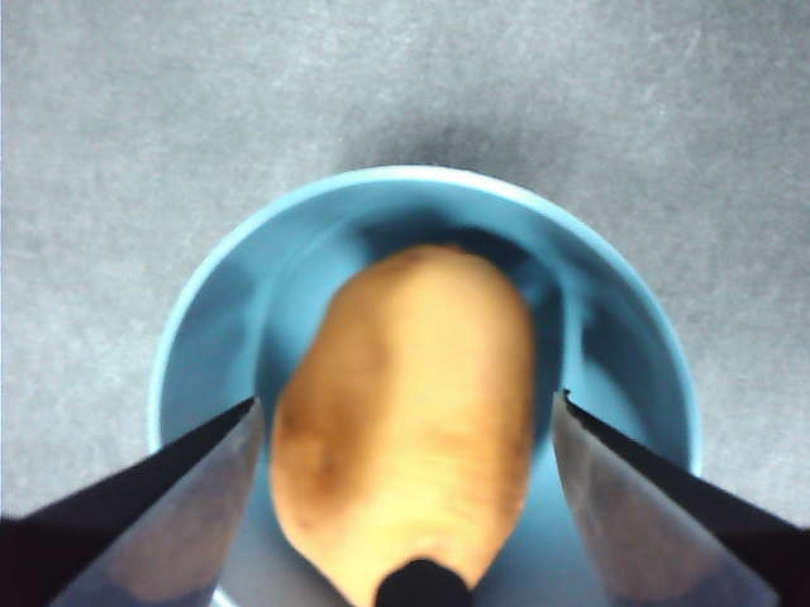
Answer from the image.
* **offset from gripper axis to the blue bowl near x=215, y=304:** left 4.8 cm, up 2.2 cm
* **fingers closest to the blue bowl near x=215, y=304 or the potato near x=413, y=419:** potato
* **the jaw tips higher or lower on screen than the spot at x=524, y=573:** higher
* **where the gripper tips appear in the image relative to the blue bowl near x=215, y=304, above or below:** below
